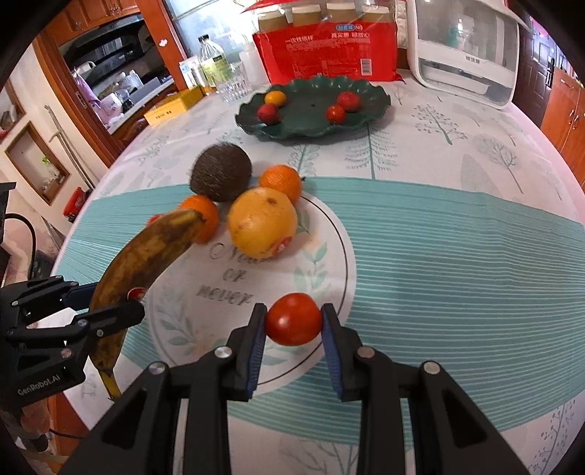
Relative to the camera, the big yellow-orange fruit near (262, 222) sits at a depth of 14.7 cm.
Comparing how far the red tomato near (293, 319) and the dark green leaf-shaped plate near (366, 120) are from the camera, the farther is the dark green leaf-shaped plate.
The big yellow-orange fruit near (262, 222) is roughly 5.2 cm across.
